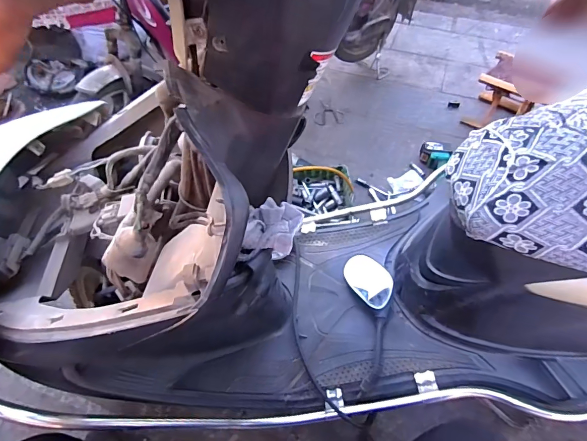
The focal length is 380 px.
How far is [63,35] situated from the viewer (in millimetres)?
2082

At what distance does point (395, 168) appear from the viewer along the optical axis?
1.533 m

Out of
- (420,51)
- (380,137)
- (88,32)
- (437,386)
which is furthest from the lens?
(420,51)

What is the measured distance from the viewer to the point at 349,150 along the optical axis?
5.297ft

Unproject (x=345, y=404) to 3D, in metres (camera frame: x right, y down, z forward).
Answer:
(0.099, 0.352, 0.722)

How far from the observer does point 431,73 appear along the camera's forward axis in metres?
1.936

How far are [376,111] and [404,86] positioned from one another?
0.249 meters

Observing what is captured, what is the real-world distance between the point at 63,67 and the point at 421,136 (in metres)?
1.703

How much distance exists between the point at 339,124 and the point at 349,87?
0.262 meters

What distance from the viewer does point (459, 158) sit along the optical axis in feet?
1.954

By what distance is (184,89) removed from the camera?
1.093 ft

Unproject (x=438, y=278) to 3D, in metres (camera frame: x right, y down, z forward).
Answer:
(0.282, 0.112, 0.732)

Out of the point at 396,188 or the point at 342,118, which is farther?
the point at 342,118

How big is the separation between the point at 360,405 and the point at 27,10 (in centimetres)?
74.9

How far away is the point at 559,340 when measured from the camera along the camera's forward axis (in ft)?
2.110

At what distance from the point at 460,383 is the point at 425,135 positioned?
46.05 inches

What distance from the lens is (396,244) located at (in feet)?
2.931

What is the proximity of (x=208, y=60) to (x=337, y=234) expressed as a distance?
67.3cm

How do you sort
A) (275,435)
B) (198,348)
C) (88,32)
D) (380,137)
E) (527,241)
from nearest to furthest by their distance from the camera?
1. (527,241)
2. (198,348)
3. (275,435)
4. (380,137)
5. (88,32)

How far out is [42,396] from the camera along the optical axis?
1046 millimetres

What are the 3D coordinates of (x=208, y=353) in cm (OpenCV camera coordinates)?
(-14.4, 22.5, 63.8)

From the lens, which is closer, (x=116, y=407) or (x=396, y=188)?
(x=116, y=407)

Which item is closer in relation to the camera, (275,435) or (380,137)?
(275,435)
